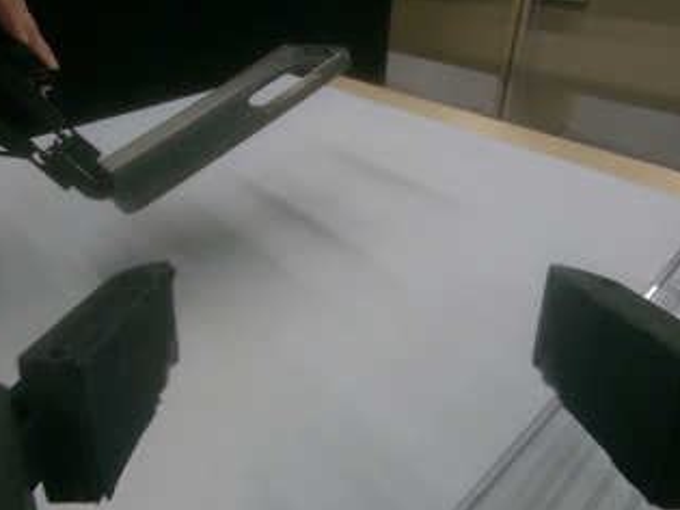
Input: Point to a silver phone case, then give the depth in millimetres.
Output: [214, 117], 280 millimetres
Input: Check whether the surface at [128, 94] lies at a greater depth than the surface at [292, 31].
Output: No
